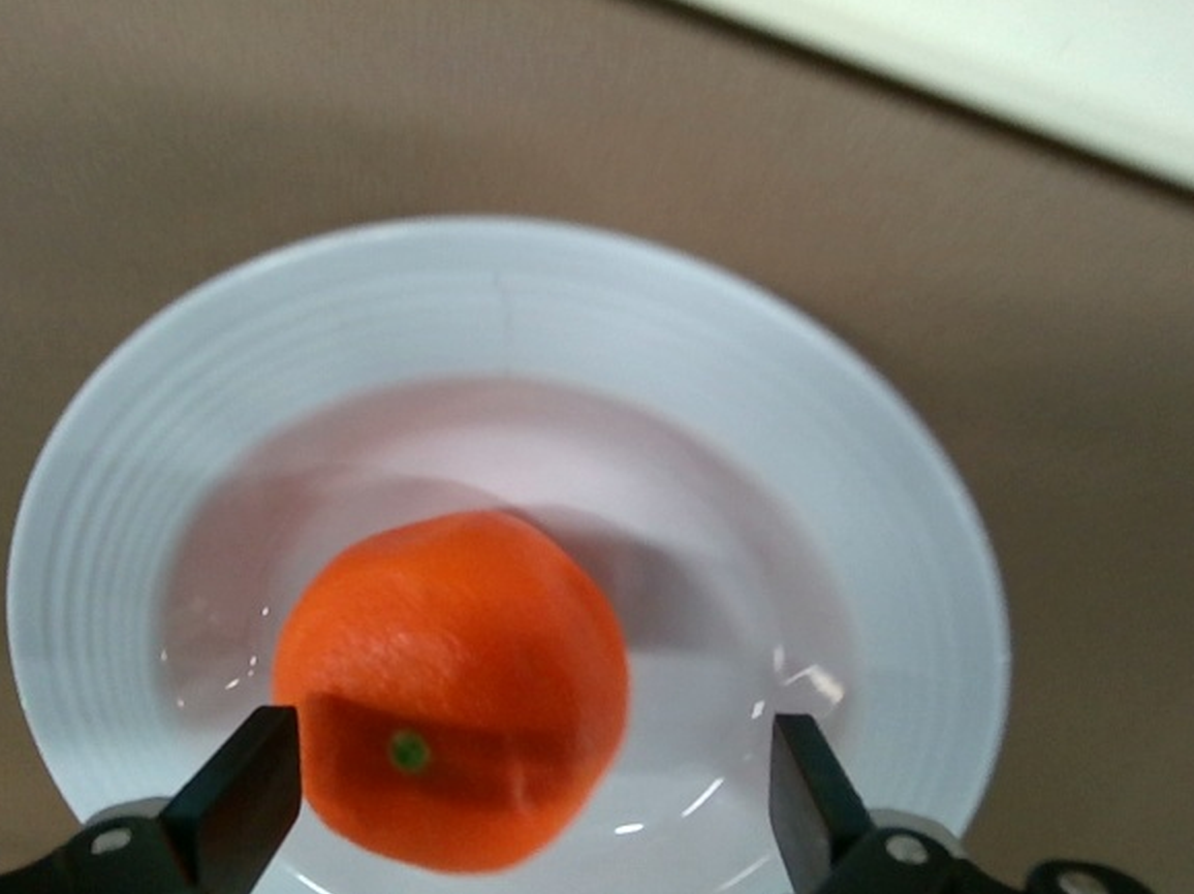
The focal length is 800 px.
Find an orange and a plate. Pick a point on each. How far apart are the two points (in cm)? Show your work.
Orange: at (453, 684), depth ≈ 14.1 cm
Plate: at (891, 508), depth ≈ 16.2 cm
Offset in the image plane ≈ 9.0 cm
Depth offset = 16.2 - 14.1 = 2.1 cm
Total distance = √(offset in the image plane² + depth offset²) = √(9.0² + 2.1²) = 9.2 cm
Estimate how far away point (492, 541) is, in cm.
15.6
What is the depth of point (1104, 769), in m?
0.206
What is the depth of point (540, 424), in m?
0.167
